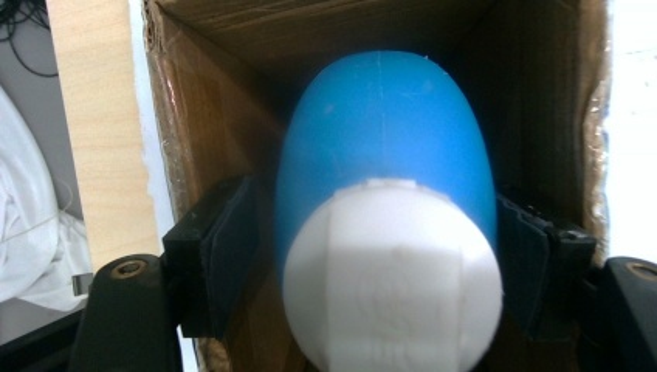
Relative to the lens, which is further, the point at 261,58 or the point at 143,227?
the point at 143,227

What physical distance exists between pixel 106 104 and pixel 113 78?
0.92 inches

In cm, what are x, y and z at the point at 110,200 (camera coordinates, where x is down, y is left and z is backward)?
(1.3, 19.2, -29.3)

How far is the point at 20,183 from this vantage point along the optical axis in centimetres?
102.6

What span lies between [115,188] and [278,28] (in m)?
0.262

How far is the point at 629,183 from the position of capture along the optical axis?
0.713ft

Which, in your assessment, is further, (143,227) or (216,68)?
(143,227)

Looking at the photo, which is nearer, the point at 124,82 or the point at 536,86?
the point at 536,86

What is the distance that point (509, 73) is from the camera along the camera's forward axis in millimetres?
100

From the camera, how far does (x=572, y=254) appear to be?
62mm

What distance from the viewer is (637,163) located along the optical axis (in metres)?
0.216

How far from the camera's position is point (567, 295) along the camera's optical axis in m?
0.066

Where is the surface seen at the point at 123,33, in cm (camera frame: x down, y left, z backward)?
(-12.5, 16.9, -27.3)

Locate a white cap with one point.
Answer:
[392,272]

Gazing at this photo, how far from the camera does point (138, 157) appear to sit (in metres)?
0.282

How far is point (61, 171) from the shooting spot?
1.063 m

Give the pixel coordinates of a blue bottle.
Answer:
[383,146]

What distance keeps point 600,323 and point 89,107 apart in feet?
1.163
